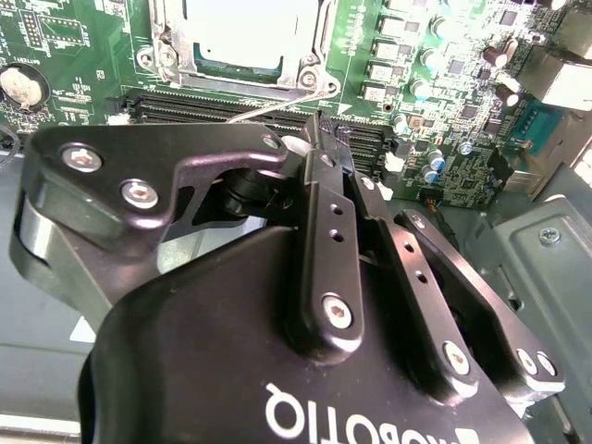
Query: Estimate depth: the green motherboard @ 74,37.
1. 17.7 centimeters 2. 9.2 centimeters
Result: 1
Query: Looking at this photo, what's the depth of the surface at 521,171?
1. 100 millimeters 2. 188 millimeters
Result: 2
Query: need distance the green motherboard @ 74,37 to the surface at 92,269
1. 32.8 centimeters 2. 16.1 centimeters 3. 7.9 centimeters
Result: 2
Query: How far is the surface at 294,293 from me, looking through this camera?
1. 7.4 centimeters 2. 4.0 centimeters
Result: 1
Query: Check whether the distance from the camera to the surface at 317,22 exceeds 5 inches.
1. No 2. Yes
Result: 2
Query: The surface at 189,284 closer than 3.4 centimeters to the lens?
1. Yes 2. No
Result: 2
